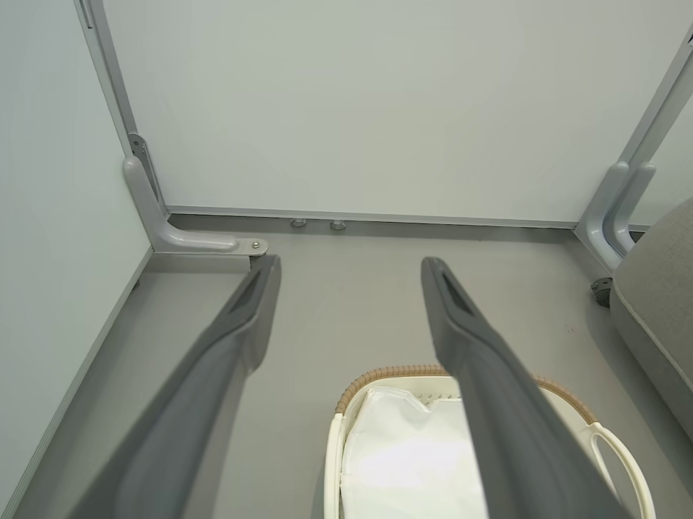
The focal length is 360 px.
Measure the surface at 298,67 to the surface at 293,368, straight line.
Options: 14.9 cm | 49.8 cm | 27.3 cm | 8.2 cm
49.8 cm

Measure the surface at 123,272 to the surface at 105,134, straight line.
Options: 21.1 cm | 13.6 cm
21.1 cm

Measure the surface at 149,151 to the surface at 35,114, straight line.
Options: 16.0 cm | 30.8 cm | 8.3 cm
30.8 cm

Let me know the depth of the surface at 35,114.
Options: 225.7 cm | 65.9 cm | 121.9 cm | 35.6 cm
35.6 cm

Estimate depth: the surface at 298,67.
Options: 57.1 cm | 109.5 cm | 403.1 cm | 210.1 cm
57.1 cm

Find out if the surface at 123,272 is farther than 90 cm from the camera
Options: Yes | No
No

